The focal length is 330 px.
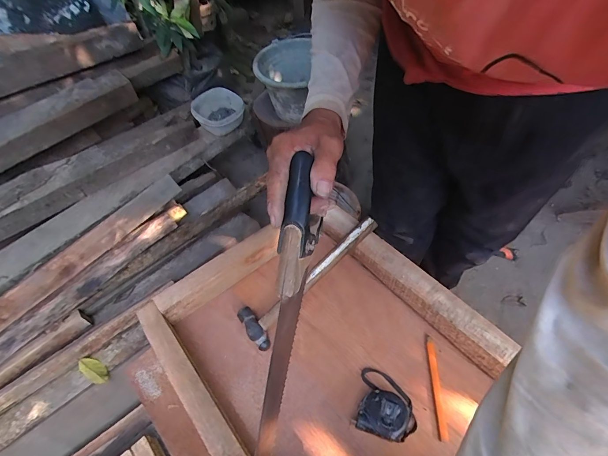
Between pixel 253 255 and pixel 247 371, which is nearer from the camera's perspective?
pixel 247 371

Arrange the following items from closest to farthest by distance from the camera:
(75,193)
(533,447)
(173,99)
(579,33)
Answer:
1. (579,33)
2. (533,447)
3. (75,193)
4. (173,99)

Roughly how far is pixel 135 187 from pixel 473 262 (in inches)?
39.77

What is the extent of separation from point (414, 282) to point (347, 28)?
15.10 inches

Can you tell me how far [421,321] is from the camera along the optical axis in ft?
1.82

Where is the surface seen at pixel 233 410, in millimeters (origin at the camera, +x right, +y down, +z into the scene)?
(-104, 270, 484)

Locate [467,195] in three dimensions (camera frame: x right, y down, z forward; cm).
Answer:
(30.0, -6.0, 60.1)

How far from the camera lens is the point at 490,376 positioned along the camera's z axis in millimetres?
490

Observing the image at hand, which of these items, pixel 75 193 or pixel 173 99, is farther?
pixel 173 99

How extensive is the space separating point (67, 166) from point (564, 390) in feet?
4.03

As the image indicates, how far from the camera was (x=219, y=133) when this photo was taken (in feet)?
3.75

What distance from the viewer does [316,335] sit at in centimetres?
55.4

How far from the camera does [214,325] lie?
567 millimetres

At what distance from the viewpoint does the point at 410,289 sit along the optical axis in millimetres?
533

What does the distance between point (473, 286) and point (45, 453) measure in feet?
3.99

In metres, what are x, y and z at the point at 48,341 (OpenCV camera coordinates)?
(-0.653, 0.291, 0.838)

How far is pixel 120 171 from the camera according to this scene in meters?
1.04

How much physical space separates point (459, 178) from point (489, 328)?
0.25 meters

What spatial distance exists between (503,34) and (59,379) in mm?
1036

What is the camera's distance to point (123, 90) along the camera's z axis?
3.870 ft

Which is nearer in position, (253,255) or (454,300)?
(454,300)

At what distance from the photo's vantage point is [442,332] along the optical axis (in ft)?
1.73

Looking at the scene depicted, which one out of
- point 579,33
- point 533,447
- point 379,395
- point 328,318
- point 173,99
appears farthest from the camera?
point 173,99
